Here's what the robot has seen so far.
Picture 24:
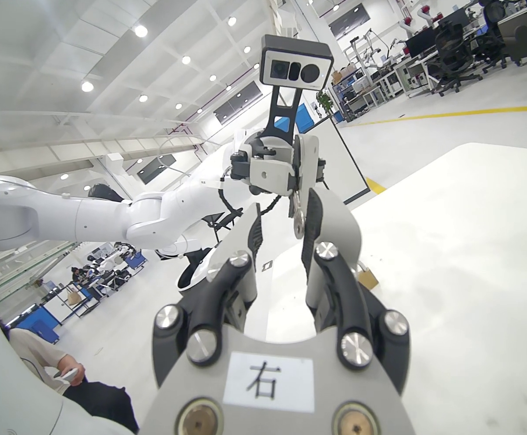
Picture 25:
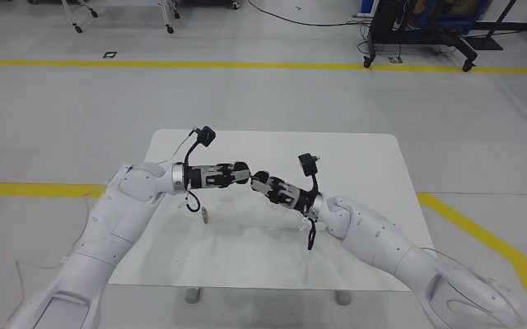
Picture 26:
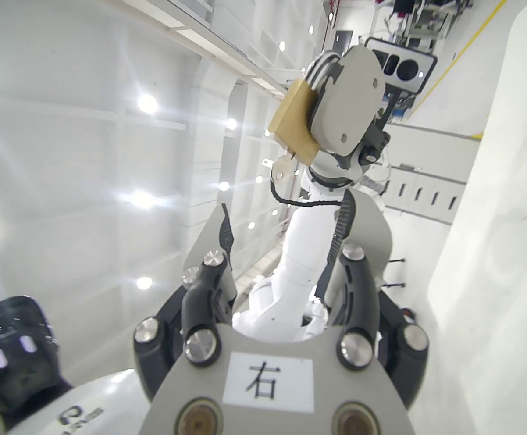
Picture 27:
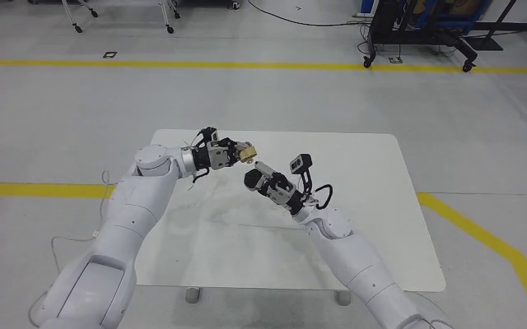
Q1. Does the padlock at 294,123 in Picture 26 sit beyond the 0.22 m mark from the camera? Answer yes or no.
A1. no

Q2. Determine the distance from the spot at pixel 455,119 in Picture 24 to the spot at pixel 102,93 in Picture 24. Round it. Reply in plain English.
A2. Approximately 6.2 m.

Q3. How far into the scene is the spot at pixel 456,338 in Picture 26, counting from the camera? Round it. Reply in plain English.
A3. Somewhere near 0.3 m.

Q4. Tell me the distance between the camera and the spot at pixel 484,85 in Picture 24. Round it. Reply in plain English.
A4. It's roughly 2.5 m from the lens.

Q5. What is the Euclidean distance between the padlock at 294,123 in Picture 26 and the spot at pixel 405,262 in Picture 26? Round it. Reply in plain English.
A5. Best guess: 3.2 m.

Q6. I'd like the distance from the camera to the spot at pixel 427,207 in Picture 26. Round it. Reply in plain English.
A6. Approximately 1.7 m.

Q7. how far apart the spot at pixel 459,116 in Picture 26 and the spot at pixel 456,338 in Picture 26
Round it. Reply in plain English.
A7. I get 3.2 m.

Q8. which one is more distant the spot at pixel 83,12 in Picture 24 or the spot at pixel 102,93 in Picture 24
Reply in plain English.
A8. The spot at pixel 102,93 in Picture 24 is the more distant one.

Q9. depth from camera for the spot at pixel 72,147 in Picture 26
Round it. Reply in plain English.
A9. Depth: 2.8 m.

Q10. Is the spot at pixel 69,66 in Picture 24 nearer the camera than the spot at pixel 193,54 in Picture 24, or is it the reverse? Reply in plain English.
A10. The spot at pixel 69,66 in Picture 24 is the nearer one.

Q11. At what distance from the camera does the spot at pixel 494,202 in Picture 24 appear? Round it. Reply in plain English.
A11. The camera is 0.3 m from the spot at pixel 494,202 in Picture 24.

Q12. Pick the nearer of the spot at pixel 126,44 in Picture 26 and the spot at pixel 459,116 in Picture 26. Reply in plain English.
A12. The spot at pixel 459,116 in Picture 26.

